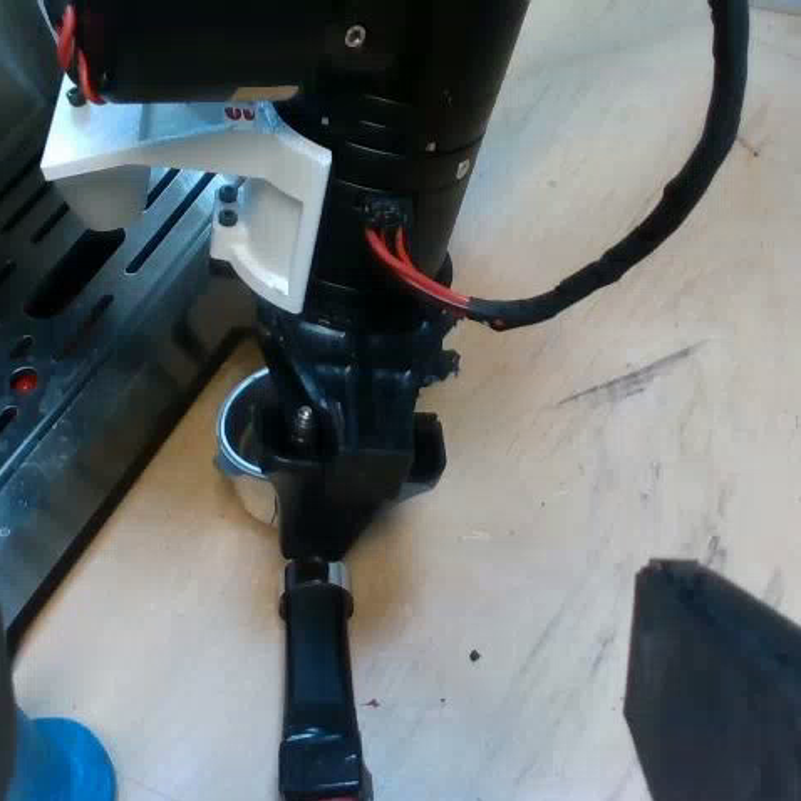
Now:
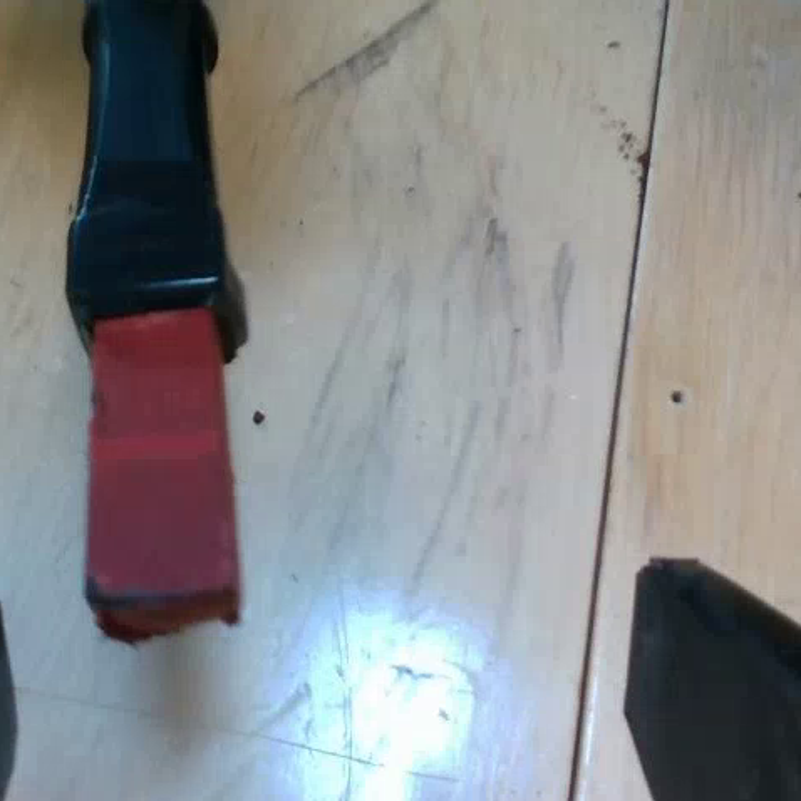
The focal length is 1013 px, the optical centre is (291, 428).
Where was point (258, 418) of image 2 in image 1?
[475, 656]
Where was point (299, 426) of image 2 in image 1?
[509, 671]
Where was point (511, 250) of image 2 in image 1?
[729, 564]
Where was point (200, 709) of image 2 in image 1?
out of view
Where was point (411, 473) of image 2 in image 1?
[602, 737]
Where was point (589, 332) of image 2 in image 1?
hidden
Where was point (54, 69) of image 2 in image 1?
hidden
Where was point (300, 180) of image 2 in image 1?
[549, 469]
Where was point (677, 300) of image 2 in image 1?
out of view
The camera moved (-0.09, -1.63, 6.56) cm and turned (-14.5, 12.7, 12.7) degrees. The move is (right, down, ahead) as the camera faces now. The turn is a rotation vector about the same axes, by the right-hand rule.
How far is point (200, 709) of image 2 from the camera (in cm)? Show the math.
In image 1: out of view, so can't triangulate
Depth by eye ~ 26.5 cm
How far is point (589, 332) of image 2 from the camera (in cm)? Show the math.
In image 1: hidden, so can't triangulate
Depth by eye ~ 30.5 cm
